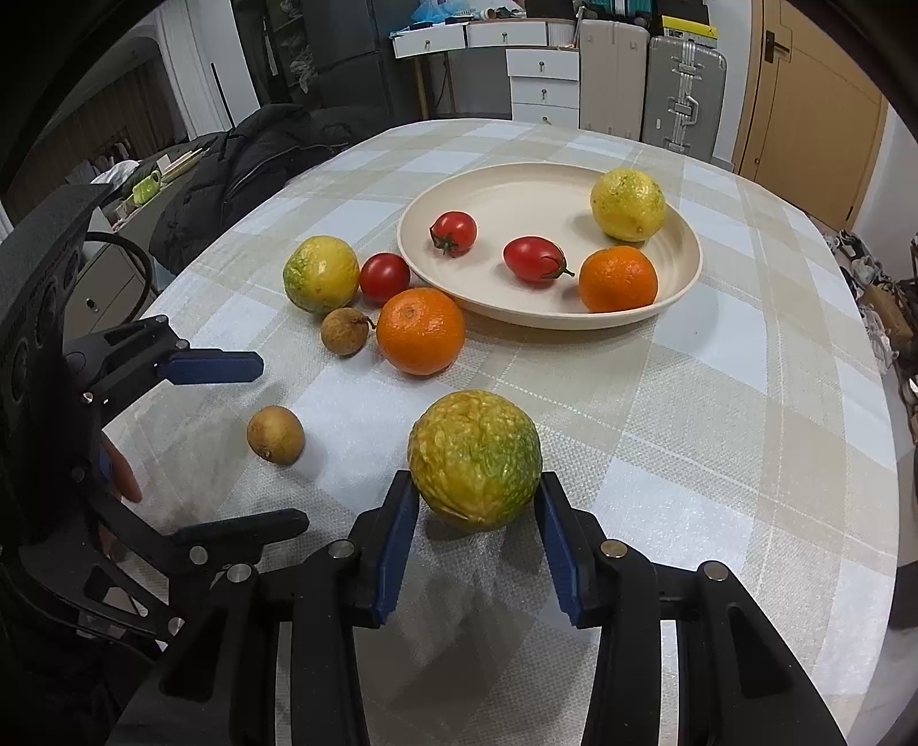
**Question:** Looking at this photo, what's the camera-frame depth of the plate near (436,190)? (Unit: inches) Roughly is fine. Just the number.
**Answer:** 9

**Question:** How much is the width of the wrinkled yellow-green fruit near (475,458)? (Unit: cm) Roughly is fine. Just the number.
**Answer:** 4

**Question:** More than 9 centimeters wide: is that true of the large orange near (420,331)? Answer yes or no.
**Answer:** No

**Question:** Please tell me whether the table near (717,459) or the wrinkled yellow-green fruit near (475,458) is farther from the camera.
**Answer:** table

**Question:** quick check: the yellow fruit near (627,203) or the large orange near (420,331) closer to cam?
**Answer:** large orange

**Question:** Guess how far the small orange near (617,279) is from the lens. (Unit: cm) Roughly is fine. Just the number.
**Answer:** 15

